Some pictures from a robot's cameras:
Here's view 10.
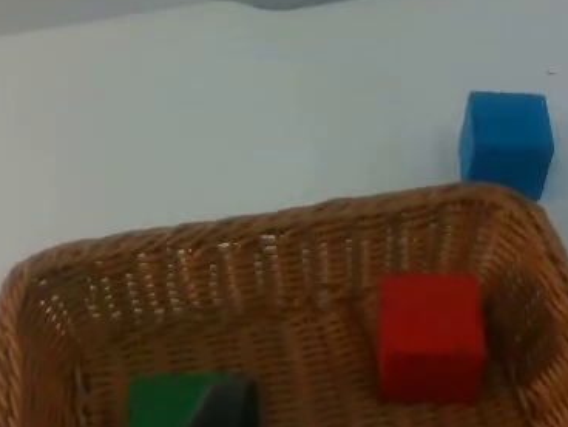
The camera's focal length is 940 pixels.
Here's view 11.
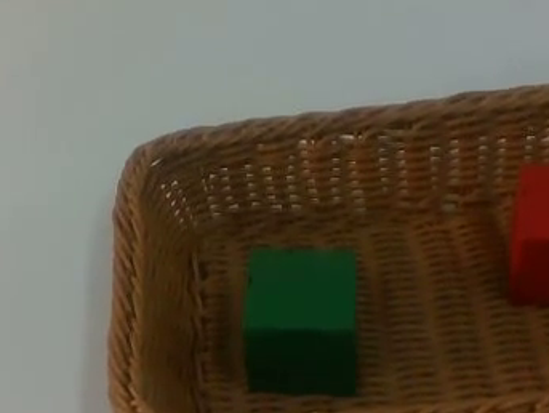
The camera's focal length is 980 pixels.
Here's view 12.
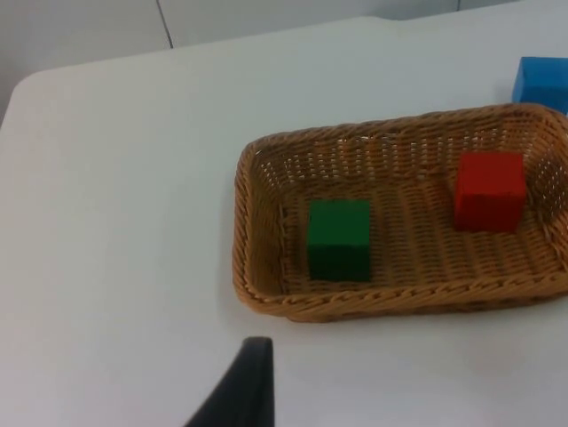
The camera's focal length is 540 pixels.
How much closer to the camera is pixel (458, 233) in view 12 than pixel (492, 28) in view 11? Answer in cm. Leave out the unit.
18.4
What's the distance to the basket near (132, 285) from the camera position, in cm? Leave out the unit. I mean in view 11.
44.2
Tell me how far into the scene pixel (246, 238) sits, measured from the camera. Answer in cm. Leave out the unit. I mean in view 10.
51.0
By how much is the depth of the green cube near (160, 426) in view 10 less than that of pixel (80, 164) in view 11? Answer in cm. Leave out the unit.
16.1
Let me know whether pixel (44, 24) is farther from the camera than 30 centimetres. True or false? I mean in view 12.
True
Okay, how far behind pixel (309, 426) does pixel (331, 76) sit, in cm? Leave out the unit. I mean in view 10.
20.5
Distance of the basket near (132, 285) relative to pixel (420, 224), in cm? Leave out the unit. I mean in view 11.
16.8
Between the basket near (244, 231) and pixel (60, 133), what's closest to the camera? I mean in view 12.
basket near (244, 231)
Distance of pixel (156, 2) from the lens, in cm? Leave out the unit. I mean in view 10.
74.3
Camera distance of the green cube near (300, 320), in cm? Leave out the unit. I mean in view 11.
42.4
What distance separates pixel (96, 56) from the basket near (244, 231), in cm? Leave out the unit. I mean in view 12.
43.4
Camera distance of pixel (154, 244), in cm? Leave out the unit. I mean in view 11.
48.1
